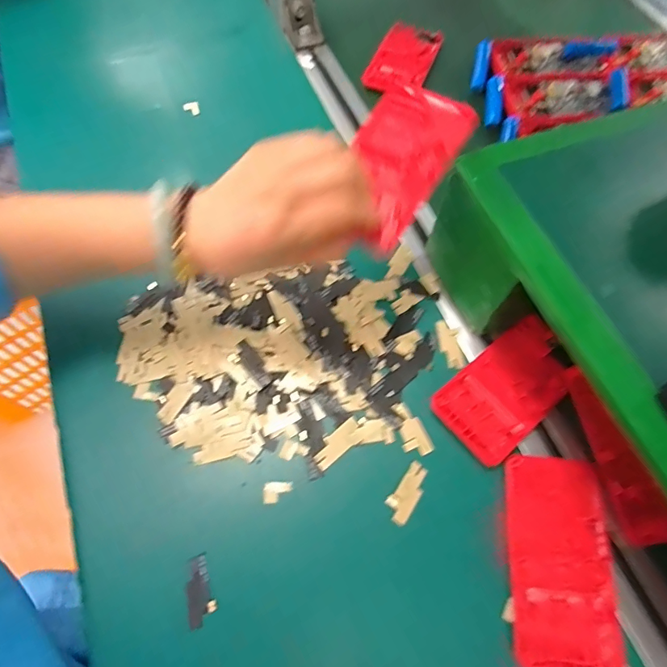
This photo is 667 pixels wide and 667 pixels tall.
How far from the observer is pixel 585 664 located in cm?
25.8

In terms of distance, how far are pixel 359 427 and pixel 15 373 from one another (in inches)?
33.04

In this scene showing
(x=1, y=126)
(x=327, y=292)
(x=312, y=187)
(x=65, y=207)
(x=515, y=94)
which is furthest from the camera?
(x=1, y=126)

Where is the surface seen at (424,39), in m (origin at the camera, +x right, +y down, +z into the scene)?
(0.102, -0.330, 0.508)

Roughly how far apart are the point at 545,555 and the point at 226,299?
0.29 m

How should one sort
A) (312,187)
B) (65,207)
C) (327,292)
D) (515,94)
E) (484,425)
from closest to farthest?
(312,187) < (65,207) < (484,425) < (327,292) < (515,94)

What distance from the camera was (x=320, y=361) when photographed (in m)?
0.34

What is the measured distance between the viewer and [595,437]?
0.32 metres

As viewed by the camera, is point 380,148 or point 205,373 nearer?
point 380,148

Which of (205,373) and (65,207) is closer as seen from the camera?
(65,207)

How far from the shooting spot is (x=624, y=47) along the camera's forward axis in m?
0.49

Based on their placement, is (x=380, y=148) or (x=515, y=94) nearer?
(x=380, y=148)

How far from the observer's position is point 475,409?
0.33 m

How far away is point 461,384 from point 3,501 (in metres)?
0.89

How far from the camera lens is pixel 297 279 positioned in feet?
1.24

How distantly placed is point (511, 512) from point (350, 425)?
4.76 inches

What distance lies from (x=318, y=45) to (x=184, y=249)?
1.186 ft

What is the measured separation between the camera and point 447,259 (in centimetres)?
38.1

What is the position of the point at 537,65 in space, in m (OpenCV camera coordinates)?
(0.216, -0.284, 0.480)

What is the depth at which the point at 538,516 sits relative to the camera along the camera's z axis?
29.7 centimetres

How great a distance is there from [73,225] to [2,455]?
0.83 m

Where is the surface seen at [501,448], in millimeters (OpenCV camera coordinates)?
(118, 81, 316)

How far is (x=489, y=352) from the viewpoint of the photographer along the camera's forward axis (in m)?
0.34
